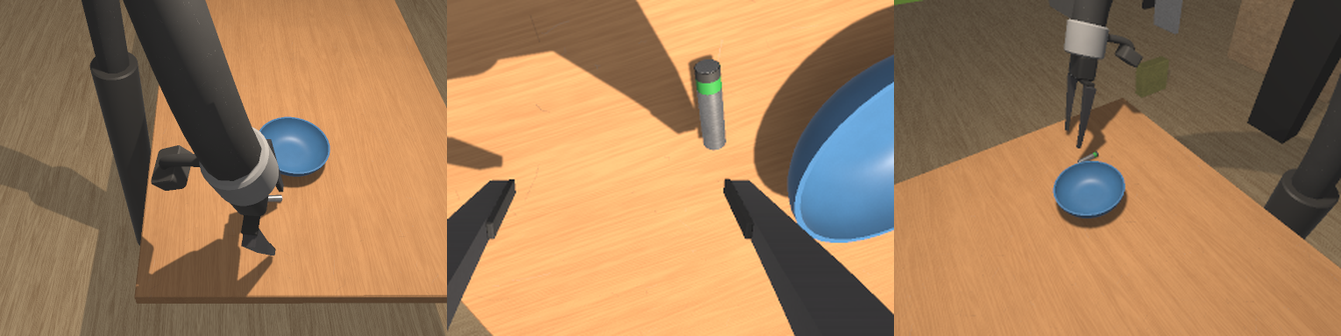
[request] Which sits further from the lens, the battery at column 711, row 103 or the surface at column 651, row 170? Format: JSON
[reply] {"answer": "surface at column 651, row 170"}
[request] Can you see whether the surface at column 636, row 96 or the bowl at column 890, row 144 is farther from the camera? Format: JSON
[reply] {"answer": "bowl at column 890, row 144"}
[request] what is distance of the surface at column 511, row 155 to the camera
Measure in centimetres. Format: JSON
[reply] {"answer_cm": 18.1}
